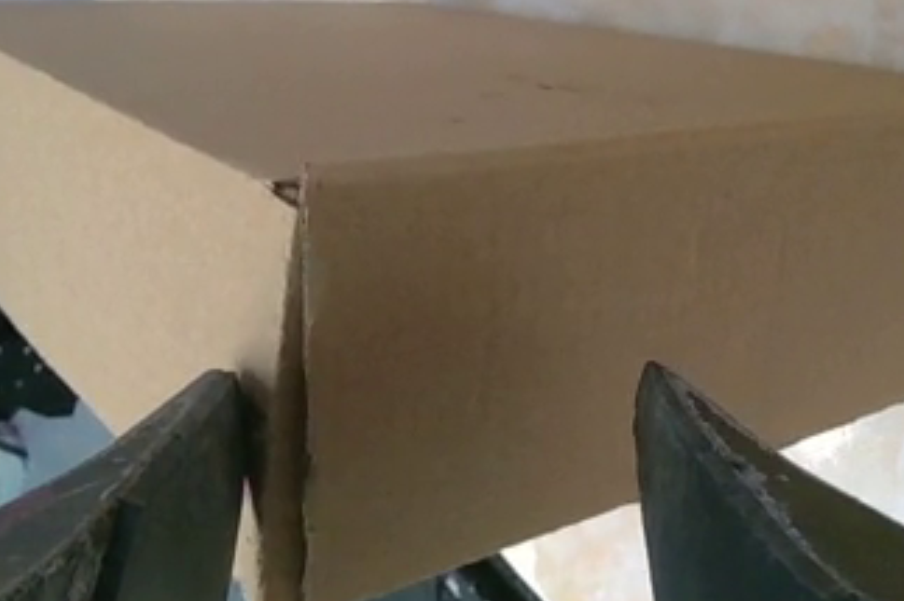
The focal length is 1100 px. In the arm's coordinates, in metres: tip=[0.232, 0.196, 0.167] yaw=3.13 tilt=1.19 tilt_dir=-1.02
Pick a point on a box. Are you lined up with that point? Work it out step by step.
Box: at (429, 219)
Going straight down, the gripper lands at: (539, 386)
Error right in the picture ~ 0.011 m (measured in the arm's xy plane; from this camera angle, the point appears left of the landing spot)
Error up in the picture ~ 0.022 m
Picture right, in the arm's axes = (cos(yaw), sin(yaw)) = (cos(3.13), sin(3.13)) = (-1.000, 0.012)
Picture up, in the arm's axes = (-sin(yaw), cos(yaw)) = (-0.012, -1.000)
Move = error right * picture right + error up * picture up = 0.011 * (-1.000, 0.012) + 0.022 * (-0.012, -1.000) = (-0.011, -0.022) m
Goal = tip + move = (0.232, 0.196) + (-0.011, -0.022) = (0.221, 0.174) m
Distance to move = sqrt((-0.011)**2 + (-0.022)**2) = 0.025 m
Lined up (within 0.02 m)? 0.025 >= 0.02, so no
